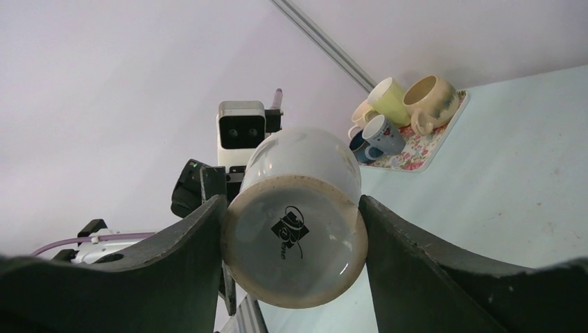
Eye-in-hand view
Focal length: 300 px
> If you index the photo as a matrix with rows counted from the top, does the blue cup seen at (366, 152) sit in an earlier row than the mug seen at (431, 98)?
No
> Is it correct to say that the black logo sits nearer to the camera than the mug?
Yes
> Suppose something hits the black logo on the side next to the mug. Does the black logo move right or left in the image?
Left
> In a Ken Burns effect going from the black logo to the mug, does the view drift left or right?
Right
> Which of the black logo or the blue cup seen at (366, 152) would a wiper moving upward from the image's bottom border reach sooner?
The black logo
